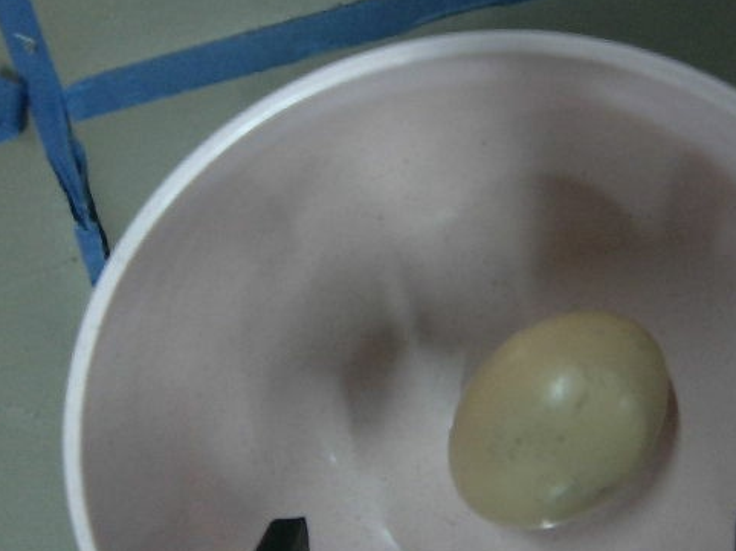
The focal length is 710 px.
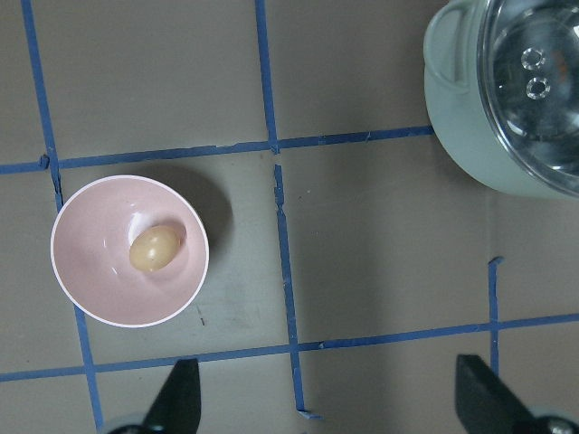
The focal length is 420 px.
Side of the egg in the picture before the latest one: right.
